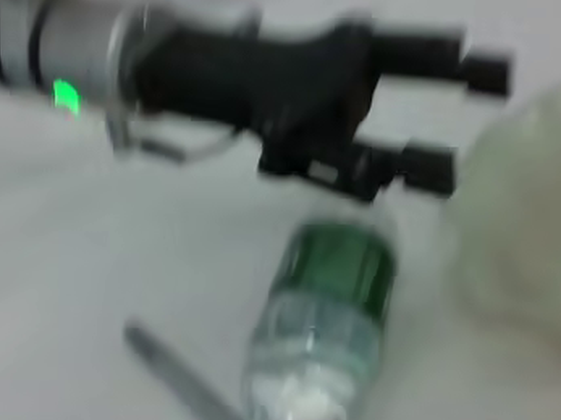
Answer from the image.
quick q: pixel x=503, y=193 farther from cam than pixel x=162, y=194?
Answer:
no
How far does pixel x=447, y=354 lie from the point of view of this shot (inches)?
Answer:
18.7 inches
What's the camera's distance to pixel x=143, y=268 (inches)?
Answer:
23.4 inches
